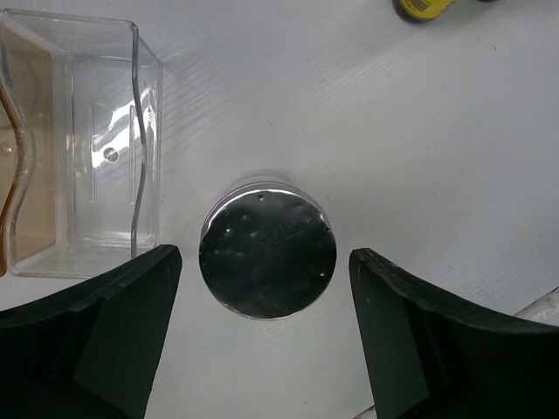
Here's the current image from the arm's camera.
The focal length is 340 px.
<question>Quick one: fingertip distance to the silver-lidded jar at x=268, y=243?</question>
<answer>1.4 cm from the fingertips.</answer>
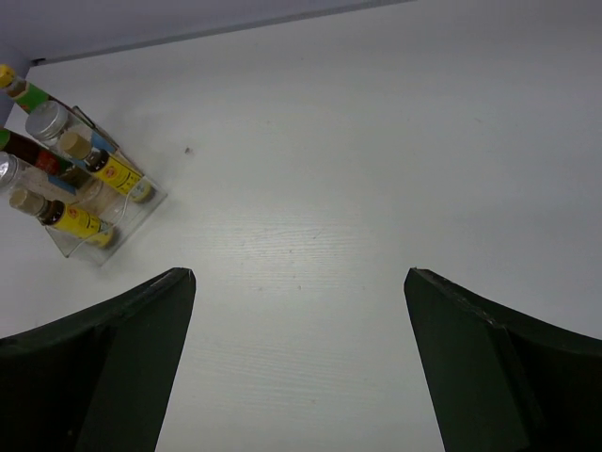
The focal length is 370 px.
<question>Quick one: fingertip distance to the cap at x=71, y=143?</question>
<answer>43.8 cm from the fingertips.</answer>
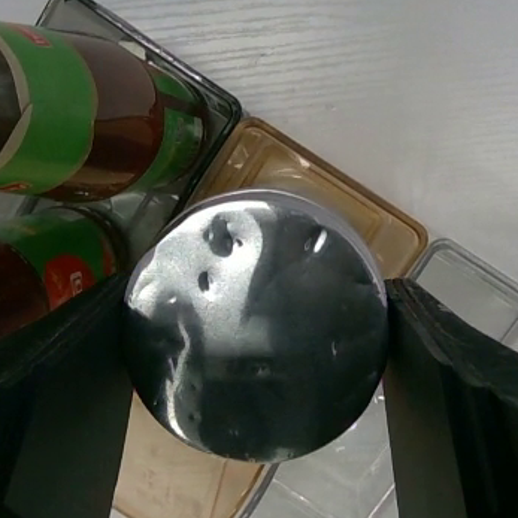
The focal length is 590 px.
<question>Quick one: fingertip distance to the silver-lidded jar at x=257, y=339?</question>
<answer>3.2 cm from the fingertips.</answer>
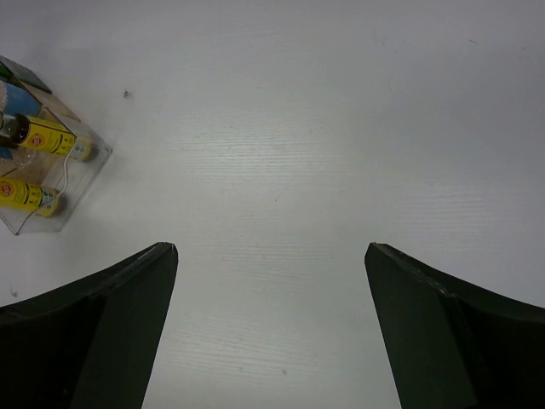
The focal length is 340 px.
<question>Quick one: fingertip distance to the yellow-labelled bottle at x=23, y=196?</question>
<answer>42.0 cm from the fingertips.</answer>
